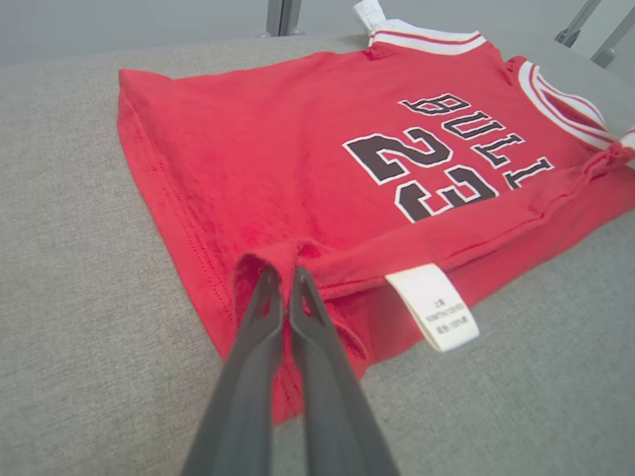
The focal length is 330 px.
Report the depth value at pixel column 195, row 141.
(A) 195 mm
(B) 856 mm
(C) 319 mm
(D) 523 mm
A
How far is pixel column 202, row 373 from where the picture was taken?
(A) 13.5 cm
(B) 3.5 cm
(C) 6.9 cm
A
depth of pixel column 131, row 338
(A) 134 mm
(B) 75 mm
A
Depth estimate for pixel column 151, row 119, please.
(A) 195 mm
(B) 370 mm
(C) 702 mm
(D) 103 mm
A
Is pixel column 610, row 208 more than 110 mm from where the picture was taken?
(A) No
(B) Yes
B
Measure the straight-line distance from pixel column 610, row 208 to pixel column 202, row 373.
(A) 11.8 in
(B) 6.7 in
A
